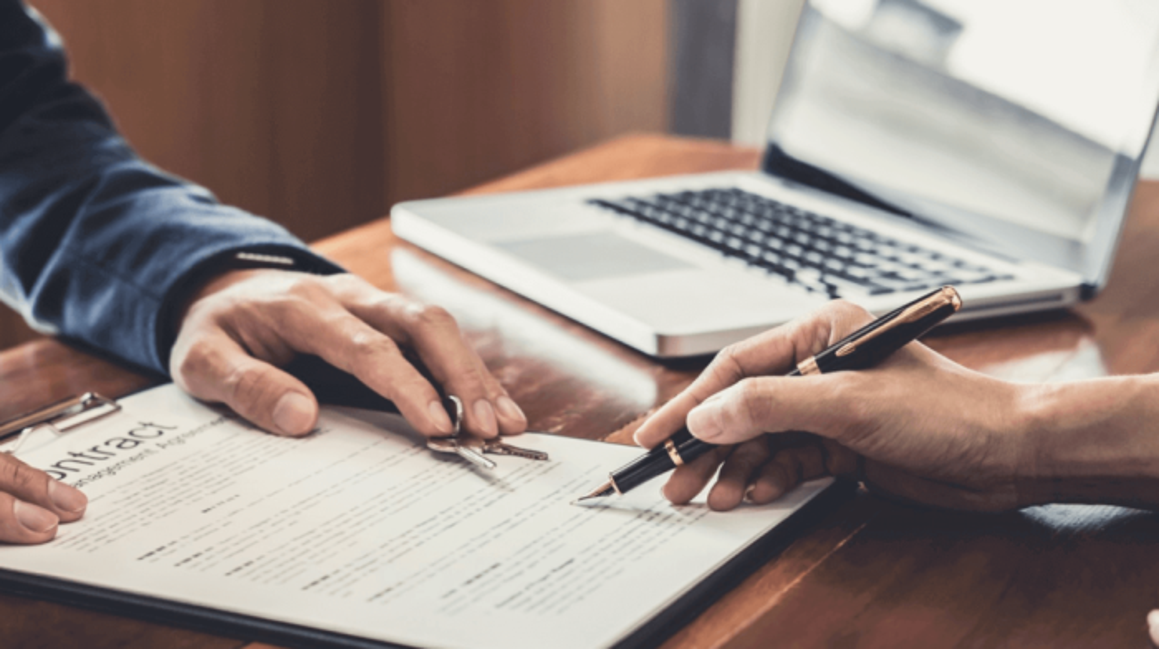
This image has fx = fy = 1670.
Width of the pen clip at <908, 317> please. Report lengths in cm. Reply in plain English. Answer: The pen clip at <908, 317>: about 0.4 cm.
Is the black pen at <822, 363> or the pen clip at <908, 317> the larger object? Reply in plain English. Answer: The black pen is larger.
